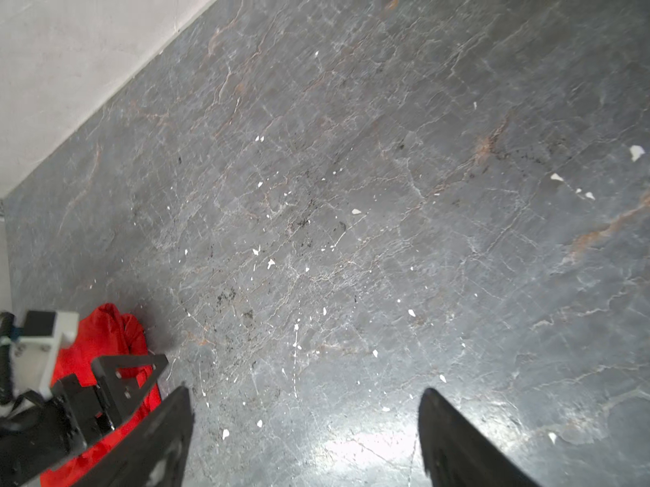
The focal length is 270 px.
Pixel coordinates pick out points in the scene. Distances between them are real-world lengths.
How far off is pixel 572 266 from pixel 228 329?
333mm

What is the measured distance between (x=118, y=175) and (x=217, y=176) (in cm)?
20.3

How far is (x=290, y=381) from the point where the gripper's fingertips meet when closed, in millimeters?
222

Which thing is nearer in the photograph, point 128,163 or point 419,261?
point 419,261

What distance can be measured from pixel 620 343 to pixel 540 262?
0.226 feet

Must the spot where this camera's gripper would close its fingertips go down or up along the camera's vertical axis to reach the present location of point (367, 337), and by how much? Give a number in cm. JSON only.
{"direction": "down", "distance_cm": 3.5}

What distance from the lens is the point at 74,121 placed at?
0.480 metres

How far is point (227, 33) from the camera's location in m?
0.356

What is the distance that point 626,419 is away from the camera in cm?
20.6

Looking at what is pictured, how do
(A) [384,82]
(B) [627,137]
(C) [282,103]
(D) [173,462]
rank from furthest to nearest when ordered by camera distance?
(C) [282,103], (A) [384,82], (B) [627,137], (D) [173,462]

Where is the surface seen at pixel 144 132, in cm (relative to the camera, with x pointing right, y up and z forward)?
(-27.6, 15.8, 40.0)

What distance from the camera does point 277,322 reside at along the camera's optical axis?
0.304 metres

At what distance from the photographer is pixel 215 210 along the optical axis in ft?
1.128

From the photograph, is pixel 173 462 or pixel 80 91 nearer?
pixel 173 462

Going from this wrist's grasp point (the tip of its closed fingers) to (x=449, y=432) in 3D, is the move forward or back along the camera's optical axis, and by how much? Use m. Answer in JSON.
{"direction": "back", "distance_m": 0.019}

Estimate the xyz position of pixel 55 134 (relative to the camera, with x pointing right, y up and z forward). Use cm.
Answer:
(-51.8, 19.6, 49.0)

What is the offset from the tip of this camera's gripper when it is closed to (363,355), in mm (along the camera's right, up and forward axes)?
(44, -52, 176)

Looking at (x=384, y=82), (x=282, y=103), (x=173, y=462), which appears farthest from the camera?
(x=282, y=103)

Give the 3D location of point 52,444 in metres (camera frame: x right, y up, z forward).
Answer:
(-0.242, -0.167, 0.226)

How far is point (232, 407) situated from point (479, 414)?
25.5 cm

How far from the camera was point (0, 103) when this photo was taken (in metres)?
0.406

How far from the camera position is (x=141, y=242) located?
387mm

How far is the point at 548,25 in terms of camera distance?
0.238m

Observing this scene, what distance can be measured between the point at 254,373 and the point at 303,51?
13.89 inches

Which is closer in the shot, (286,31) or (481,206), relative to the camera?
(481,206)

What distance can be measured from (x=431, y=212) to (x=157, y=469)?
250 millimetres

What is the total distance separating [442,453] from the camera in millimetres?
80
